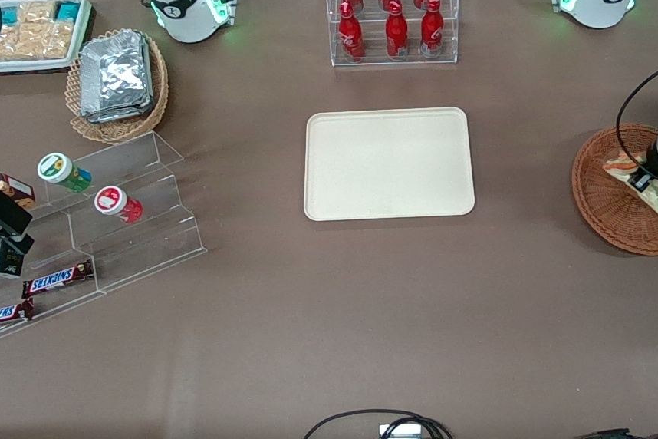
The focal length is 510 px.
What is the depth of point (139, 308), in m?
1.048
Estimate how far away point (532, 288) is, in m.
1.030
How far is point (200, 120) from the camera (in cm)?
121.6
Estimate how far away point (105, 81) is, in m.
1.203
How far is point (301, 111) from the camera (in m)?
1.215
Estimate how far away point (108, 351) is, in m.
1.021
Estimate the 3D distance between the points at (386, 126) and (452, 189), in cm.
21.6
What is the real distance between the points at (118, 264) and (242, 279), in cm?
27.6
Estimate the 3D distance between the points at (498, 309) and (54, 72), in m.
1.194
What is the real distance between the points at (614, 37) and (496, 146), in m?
0.424
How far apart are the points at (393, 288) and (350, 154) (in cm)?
31.6
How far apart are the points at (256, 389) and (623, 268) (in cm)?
77.6
